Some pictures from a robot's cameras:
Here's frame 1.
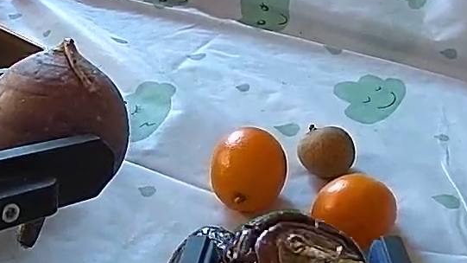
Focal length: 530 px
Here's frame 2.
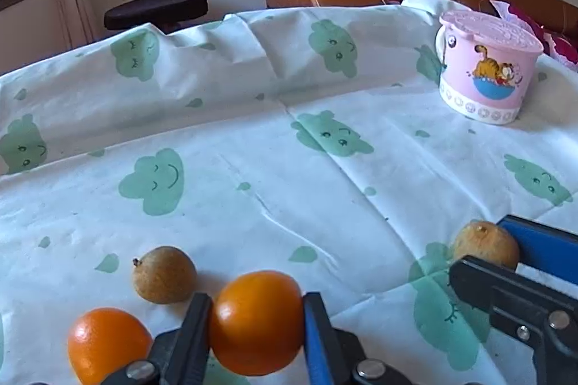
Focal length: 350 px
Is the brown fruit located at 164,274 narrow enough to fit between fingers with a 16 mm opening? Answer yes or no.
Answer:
No
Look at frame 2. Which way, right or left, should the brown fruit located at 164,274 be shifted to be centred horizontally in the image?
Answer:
Right
